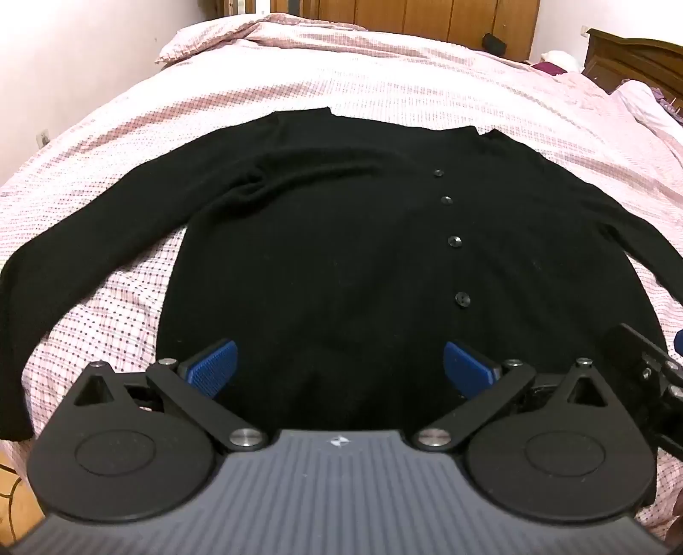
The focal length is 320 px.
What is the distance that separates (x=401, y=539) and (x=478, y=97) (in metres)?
0.77

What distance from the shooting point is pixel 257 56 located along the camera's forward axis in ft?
2.48

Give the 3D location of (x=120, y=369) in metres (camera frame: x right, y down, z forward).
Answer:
(-0.149, 0.066, 0.167)

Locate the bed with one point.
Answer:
(384, 77)

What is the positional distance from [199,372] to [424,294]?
16.3 centimetres

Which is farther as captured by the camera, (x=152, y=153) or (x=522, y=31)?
(x=522, y=31)

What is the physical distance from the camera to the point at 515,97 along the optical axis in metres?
0.68

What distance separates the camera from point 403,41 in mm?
937

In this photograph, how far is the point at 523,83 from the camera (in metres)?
0.88

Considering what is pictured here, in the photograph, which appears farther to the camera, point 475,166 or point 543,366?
point 475,166

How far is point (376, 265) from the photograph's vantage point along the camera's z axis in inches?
9.21

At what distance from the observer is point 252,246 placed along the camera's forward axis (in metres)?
0.24

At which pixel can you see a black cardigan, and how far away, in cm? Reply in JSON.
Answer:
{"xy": [342, 239], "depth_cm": 25.0}

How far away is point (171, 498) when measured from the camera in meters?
0.04

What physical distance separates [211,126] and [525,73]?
1358 mm

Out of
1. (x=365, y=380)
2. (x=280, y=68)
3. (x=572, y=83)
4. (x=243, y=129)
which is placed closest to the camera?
(x=365, y=380)

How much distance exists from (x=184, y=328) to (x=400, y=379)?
0.457ft

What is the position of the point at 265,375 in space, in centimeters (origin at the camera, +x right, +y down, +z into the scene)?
(-4.5, 6.0, 17.4)

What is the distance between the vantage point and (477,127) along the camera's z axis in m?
0.47
